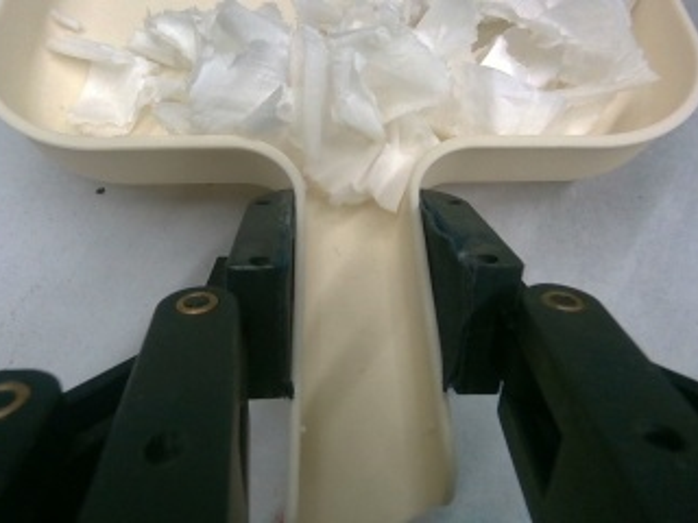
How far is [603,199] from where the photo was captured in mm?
138

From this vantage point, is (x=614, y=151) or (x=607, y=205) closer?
(x=614, y=151)

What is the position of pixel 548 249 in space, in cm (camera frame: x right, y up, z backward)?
(5.5, 0.3, -13.2)

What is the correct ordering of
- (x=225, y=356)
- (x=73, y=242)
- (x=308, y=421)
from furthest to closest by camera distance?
(x=73, y=242)
(x=308, y=421)
(x=225, y=356)

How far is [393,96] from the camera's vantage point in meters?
0.103

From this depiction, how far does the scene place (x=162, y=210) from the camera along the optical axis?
0.127m

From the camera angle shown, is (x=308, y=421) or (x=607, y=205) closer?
(x=308, y=421)

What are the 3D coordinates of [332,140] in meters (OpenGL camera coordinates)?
(-0.004, 0.026, -0.102)

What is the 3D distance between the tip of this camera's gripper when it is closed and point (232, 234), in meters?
0.037

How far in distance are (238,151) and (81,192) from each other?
0.062m

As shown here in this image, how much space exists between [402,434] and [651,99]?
95 millimetres

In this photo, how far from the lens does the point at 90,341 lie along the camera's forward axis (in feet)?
0.380

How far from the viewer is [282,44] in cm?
10.3

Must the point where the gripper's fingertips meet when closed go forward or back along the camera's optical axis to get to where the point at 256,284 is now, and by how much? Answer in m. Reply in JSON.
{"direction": "back", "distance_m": 0.034}

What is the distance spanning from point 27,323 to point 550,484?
12.1 cm

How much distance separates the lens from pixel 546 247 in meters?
0.133

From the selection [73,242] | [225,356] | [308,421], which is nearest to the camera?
[225,356]

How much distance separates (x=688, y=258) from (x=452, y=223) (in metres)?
0.090

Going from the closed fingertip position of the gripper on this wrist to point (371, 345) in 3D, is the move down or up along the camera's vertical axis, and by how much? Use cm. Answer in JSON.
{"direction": "down", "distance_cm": 2.3}

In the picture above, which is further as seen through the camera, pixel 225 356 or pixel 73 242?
pixel 73 242

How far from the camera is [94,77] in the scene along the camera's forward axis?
0.117 m

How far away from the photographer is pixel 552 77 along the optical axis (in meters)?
0.119

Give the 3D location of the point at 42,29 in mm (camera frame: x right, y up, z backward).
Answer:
(-80, 61, -119)

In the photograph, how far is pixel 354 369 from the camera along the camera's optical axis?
4.05 inches

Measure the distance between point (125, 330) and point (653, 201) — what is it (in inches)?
5.89

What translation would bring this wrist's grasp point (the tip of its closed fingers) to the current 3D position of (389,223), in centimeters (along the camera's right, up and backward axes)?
(0.9, 0.4, -0.1)
